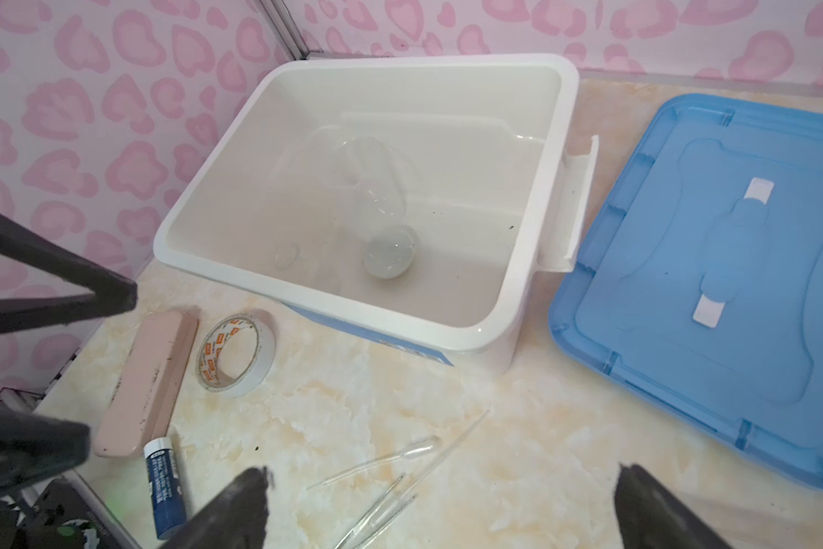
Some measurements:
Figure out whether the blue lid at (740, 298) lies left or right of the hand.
right
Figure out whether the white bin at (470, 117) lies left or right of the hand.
right
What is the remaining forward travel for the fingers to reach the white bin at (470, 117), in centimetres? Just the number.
32.4
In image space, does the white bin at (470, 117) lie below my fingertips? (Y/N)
N
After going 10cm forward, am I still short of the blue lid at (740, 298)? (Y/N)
Y
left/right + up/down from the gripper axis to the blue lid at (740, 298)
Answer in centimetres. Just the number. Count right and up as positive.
(27.3, -8.0)
